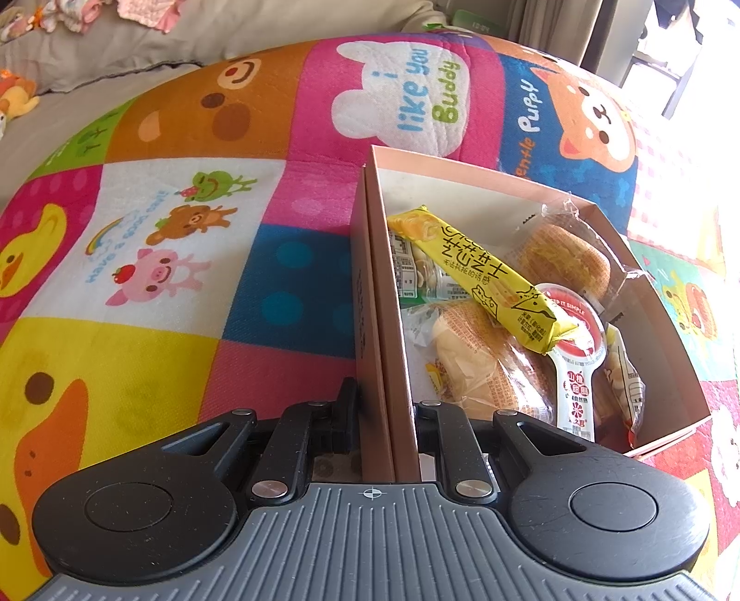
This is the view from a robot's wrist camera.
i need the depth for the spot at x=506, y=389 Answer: 13.5 centimeters
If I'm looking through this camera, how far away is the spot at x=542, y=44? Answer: 53.8 centimeters
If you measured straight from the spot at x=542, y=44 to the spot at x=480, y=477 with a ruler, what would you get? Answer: 86.1 centimeters
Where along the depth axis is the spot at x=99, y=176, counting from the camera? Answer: 24.9 centimeters
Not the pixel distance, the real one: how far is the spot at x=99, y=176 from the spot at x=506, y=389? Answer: 38.8 centimeters
